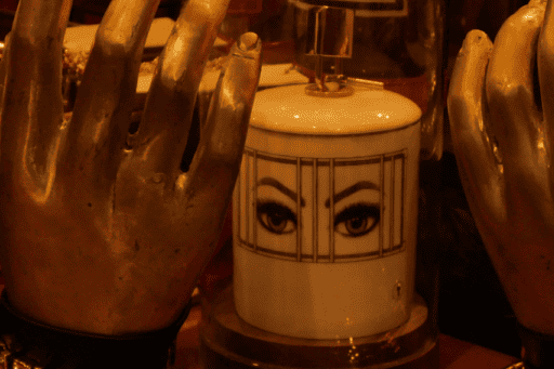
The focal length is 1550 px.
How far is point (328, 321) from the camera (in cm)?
74.3
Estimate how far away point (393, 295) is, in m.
0.76
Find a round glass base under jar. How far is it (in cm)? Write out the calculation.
Location: (315, 360)
Endpoints: (200, 356), (436, 367)
Apparent size = √((436 - 200)² + (367 - 356)²) = 236 px
Real size ≈ 11.5 cm
Depth = focal length × real size / apparent size = 1550 × 11.5 / 236 = 75.5 cm
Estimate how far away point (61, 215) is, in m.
0.67
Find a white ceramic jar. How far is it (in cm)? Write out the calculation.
Location: (328, 213)
Endpoints: (315, 337), (339, 96)
Apparent size = √((339 - 315)² + (337 - 96)²) = 242 px
Real size ≈ 11.5 cm
Depth = focal length × real size / apparent size = 1550 × 11.5 / 242 = 73.7 cm
